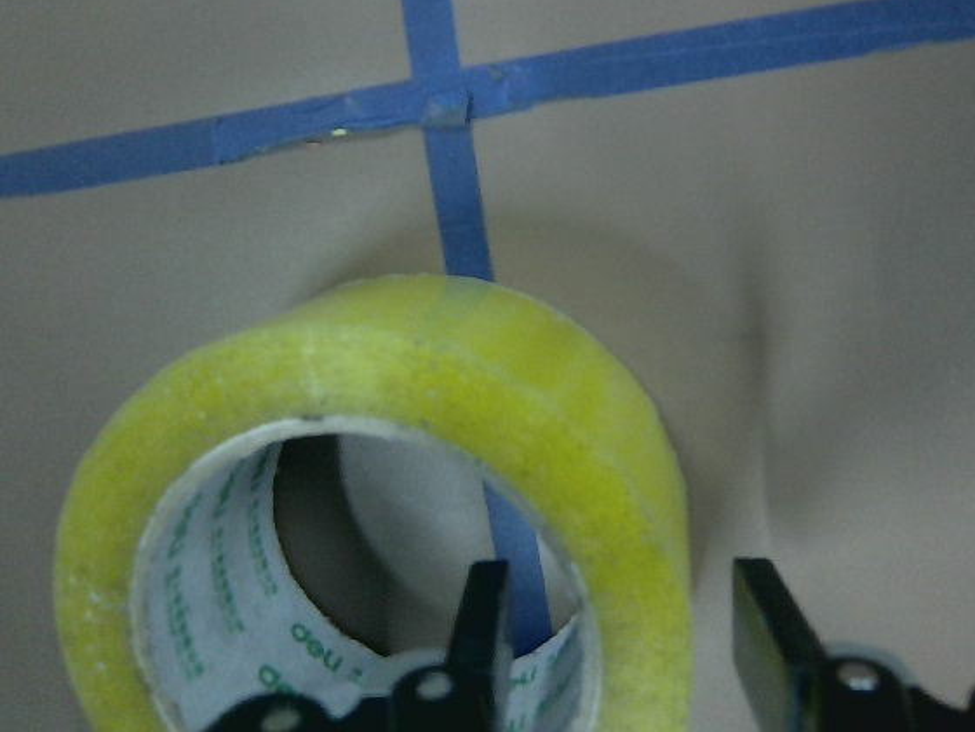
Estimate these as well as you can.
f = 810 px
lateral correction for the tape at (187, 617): left
